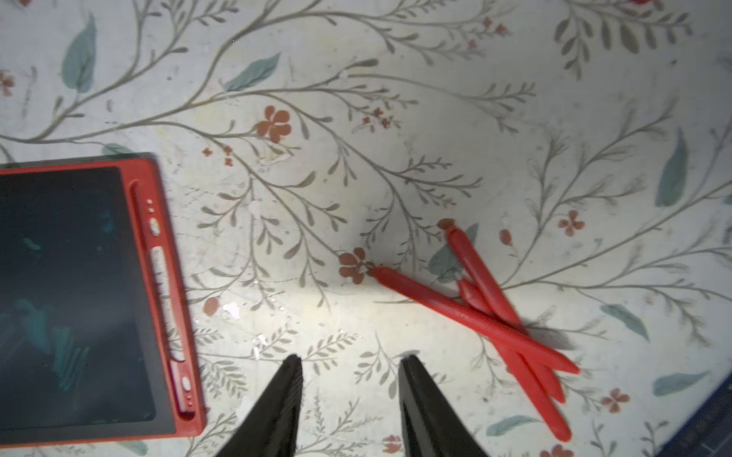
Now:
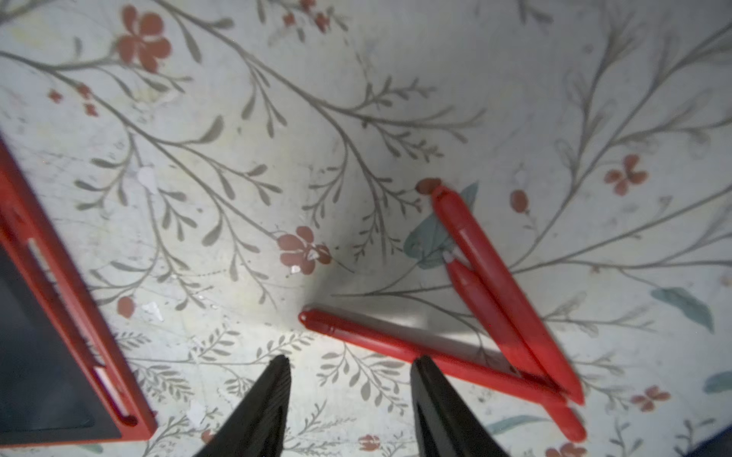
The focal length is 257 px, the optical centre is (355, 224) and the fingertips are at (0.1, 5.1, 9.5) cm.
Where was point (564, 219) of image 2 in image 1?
[535, 251]
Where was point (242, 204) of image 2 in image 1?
[318, 230]
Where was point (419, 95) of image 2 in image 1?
[441, 167]
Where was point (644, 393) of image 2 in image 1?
[610, 395]
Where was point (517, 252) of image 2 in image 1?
[506, 273]
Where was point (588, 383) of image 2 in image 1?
[566, 385]
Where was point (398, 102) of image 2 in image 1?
[428, 170]
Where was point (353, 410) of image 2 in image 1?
[380, 409]
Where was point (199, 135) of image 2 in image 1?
[297, 182]
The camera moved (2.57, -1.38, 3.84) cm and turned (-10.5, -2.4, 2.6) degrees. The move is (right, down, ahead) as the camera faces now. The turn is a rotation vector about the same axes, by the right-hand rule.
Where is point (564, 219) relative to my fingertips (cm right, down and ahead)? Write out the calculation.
Match in image 1: (535, 251)
Lens distortion: small, but non-square pixels can throw off triangulation
Estimated depth ≈ 8.8 cm
Right of the camera = (x − centre x) × depth / focal length = (564 − 355) × 8.8 / 257 = 7.2 cm
Down from the camera = (y − centre y) × depth / focal length = (219 − 224) × 8.8 / 257 = -0.2 cm
Offset = (right, down, depth) − fingertips = (7.2, -0.2, 8.8) − (0.1, 5.1, 9.5) = (7.1, -5.3, -0.7) cm
Between the fingers? no
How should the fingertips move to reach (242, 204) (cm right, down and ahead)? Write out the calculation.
Match in image 1: (318, 230)
Lens distortion: small
Corrected for the turn = (318, 230) rotated by (10.5, 2.4, -2.6) degrees = (328, 184)
Parallax in x = 328 − 242 = 86 px
Pixels from centre = 328 − 355 = -27 px
Depth = (focal length × move right − pixels from centre × move ahead) / parallax = (257 × 2.57 − (-27) × 3.84) / 86 = (660.49 − (-103.68)) / 86 = 764.17 / 86 = 8.9 cm
Right of the camera = (x − centre x) × depth / focal length = (242 − 355) × 8.9 / 257 = -3.9 cm
Down from the camera = (y − centre y) × depth / focal length = (204 − 224) × 8.9 / 257 = -0.7 cm
Offset = (right, down, depth) − fingertips = (-3.9, -0.7, 8.9) − (0.1, 5.1, 9.5) = (-4.0, -5.8, -0.6) cm
Between the fingers? no
